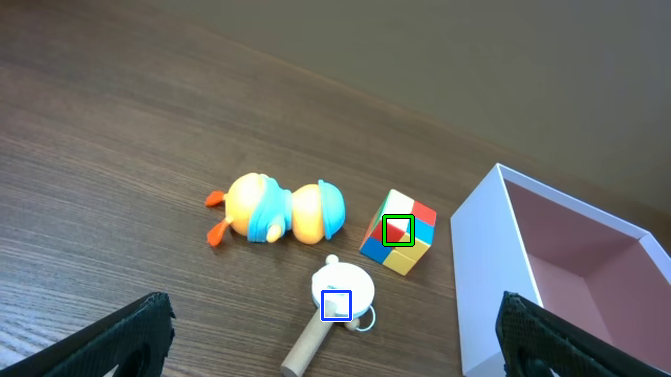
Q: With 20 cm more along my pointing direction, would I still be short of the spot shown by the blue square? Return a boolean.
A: false
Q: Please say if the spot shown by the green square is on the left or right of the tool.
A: The answer is right.
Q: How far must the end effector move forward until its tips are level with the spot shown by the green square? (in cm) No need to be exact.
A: I'd say 18 cm.
